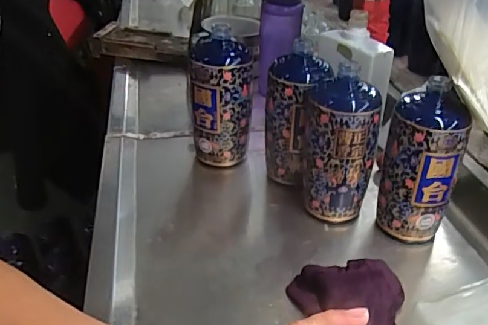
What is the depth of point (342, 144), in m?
0.510
